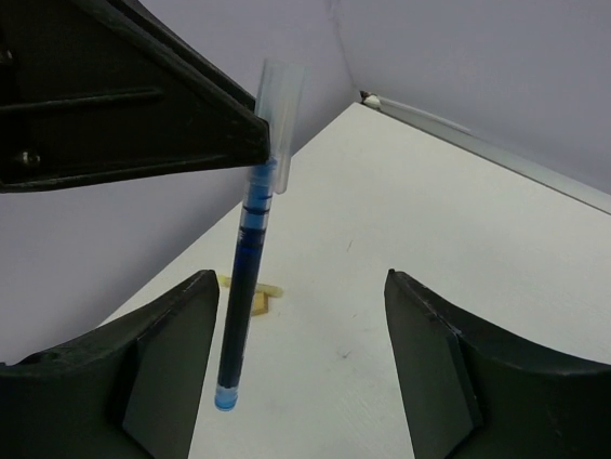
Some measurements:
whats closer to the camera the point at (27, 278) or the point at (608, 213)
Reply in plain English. The point at (608, 213).
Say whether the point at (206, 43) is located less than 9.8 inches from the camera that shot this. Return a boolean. False
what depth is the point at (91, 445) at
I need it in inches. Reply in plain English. Depth: 2.6 inches.
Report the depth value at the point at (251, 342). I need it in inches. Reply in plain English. Roughly 19.1 inches from the viewpoint.
